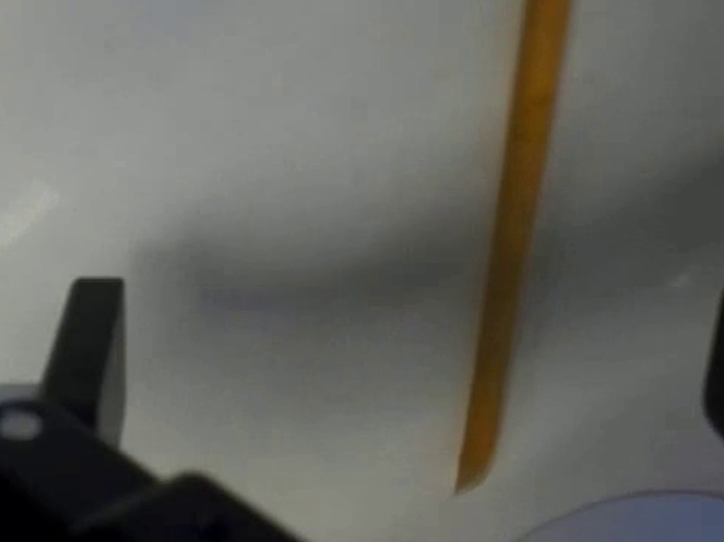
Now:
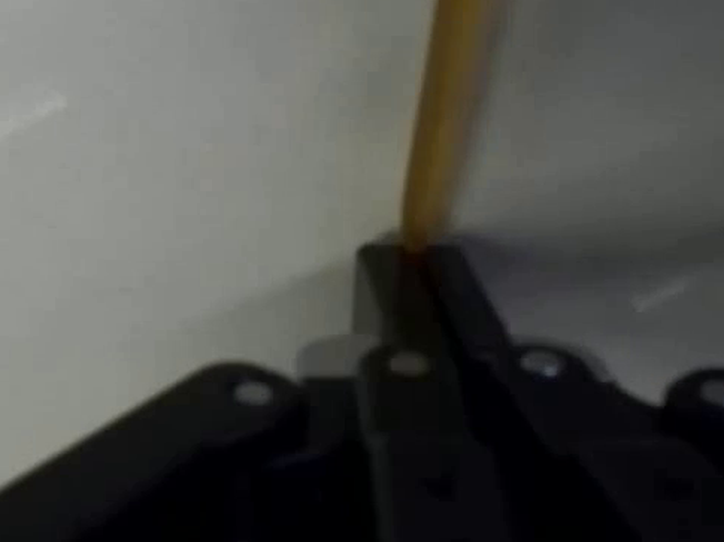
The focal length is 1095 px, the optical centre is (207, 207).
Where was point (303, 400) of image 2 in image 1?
on the gripper
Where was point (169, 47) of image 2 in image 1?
[267, 119]
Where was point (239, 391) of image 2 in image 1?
on the gripper
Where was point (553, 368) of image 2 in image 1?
on the gripper
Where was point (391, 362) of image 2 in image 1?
on the gripper
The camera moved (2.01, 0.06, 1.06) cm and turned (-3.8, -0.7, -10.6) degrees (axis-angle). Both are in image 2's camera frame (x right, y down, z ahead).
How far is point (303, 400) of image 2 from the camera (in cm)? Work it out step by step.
Same point in image 1: it moves with the camera, so can't triangulate
Depth: about 12.6 cm
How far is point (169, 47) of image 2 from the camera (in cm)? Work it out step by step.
Same point in image 1: (267, 119)
Lens distortion: small
Without the rotation = (267, 119) rotated by (3.8, 0.7, 10.6) degrees = (303, 60)
Disparity in x = 303 - 169 = 134 px
Pixels from centre = 303 - 207 = 96 px
Depth = (focal length * move right - pixels from centre * move ahead) / disparity = (1095 * 2.01 - 96 * 1.06) / 134 = (2200.95 - 101.76) / 134 = 2099.19 / 134 = 15.7 cm
